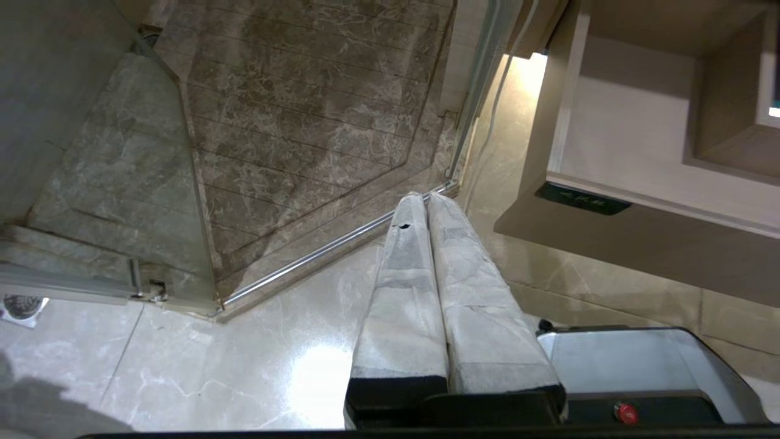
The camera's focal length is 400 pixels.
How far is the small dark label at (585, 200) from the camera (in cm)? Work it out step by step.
Real span ≈ 10.1 cm
Edge pixels: (538, 188), (623, 210)
Apparent span = √((623 − 538)² + (210 − 188)²) = 88 px
Depth = focal length × real span / apparent span = 400 × 10.1 / 88 = 45.9 cm
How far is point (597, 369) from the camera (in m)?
0.575
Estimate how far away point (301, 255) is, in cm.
81.1
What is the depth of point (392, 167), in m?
0.880
